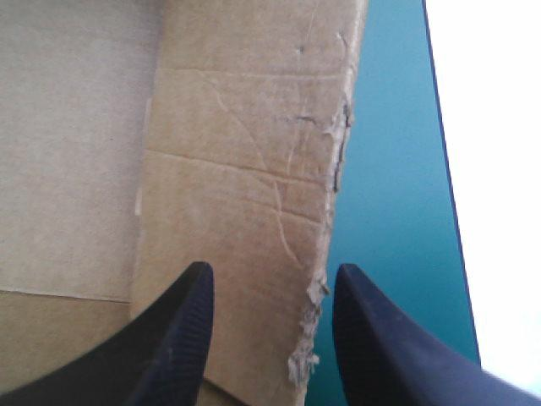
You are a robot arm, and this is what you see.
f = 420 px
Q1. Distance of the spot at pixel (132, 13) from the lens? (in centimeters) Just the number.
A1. 23.6

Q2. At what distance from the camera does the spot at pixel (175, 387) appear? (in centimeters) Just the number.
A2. 8.0

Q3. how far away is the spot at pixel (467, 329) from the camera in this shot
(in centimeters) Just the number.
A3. 27.4

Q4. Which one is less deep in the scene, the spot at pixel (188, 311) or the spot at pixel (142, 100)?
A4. spot at pixel (188, 311)

